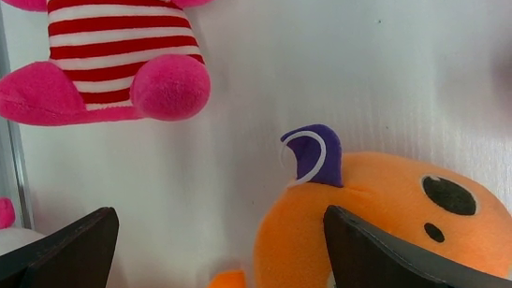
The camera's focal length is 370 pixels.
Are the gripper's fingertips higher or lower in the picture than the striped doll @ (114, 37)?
lower

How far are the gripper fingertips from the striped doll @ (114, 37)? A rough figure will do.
11 cm

